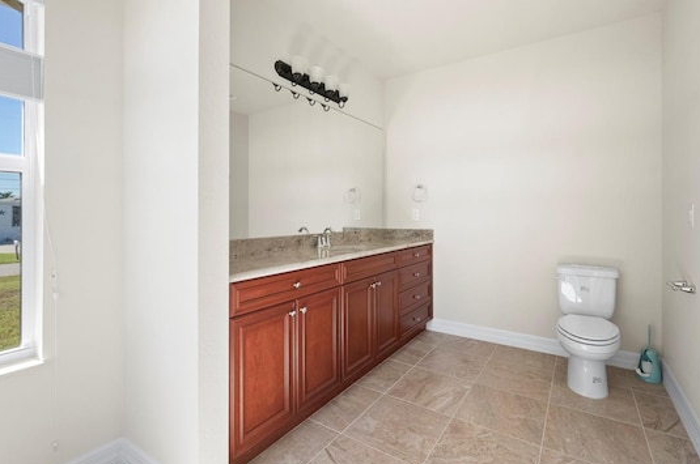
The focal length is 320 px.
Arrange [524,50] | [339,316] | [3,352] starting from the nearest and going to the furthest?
[3,352]
[339,316]
[524,50]

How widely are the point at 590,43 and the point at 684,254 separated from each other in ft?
5.68

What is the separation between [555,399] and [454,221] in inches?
61.9

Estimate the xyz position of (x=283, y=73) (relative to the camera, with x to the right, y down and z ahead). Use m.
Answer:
(-0.47, -1.14, 2.29)

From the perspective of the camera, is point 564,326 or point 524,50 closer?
point 564,326

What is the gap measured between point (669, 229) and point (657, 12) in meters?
1.58

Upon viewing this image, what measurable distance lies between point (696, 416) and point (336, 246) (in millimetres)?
2407

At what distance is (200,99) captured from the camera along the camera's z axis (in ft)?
4.23

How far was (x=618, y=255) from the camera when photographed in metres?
2.32

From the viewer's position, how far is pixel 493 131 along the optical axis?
2774 millimetres

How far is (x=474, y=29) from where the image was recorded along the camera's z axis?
238cm

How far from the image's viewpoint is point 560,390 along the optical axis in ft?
6.89

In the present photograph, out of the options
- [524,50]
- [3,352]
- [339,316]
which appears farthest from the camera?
[524,50]

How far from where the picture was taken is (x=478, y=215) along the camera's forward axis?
290cm

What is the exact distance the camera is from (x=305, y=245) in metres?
2.62

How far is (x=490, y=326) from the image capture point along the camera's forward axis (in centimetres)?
289

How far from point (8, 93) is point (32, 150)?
0.75ft

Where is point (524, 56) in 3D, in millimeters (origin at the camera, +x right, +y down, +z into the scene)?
(1511, -1519, 2596)

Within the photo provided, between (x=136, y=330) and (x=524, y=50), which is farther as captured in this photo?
(x=524, y=50)

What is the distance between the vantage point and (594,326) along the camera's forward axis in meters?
2.05

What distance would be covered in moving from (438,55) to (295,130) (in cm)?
152

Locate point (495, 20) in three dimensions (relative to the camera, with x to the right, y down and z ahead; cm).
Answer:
(110, -159, 225)

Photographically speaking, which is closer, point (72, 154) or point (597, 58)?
point (72, 154)
